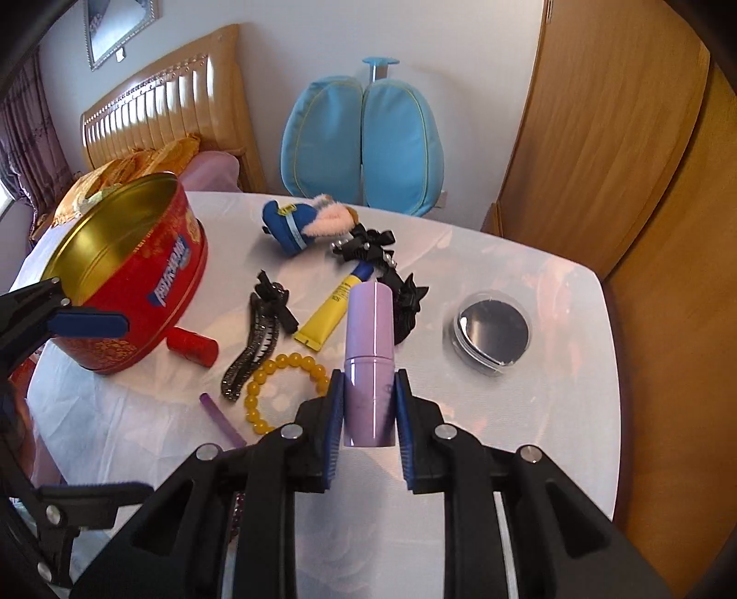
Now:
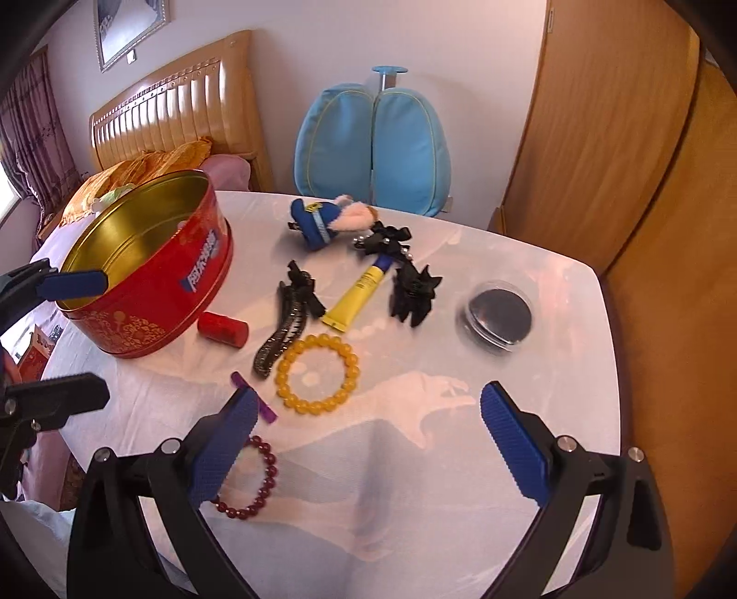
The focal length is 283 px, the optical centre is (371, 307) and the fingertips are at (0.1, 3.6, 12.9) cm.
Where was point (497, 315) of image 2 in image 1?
[489, 331]
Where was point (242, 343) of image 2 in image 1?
[211, 362]
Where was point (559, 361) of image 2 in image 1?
[558, 381]
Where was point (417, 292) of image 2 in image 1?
[398, 305]
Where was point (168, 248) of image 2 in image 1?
[133, 260]
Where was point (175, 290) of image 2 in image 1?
[143, 304]
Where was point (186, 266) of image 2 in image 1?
[154, 278]
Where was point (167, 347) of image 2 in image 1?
[139, 363]
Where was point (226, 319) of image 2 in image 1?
[195, 336]
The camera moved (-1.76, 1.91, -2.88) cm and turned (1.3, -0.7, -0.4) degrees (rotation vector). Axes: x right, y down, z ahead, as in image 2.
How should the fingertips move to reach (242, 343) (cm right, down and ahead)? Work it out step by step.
In image 1: (211, 362)
Lens distortion: too large to triangulate
Estimated depth ≈ 25.4 cm
Right of the camera ≈ -12.6 cm
Down from the camera ≈ 3.5 cm
Offset = (right, down, depth) − fingertips = (-12.6, 3.5, 25.4) − (0.1, 3.6, 12.9) = (-12.7, -0.1, 12.5) cm
Between the fingers? no
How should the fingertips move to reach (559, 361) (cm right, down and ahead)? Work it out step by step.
In image 1: (558, 381)
Lens distortion: too large to triangulate
Estimated depth ≈ 24.6 cm
Right of the camera ≈ 19.9 cm
Down from the camera ≈ 5.8 cm
Offset = (right, down, depth) − fingertips = (19.9, 5.8, 24.6) − (0.1, 3.6, 12.9) = (19.8, 2.2, 11.7) cm
Between the fingers? no
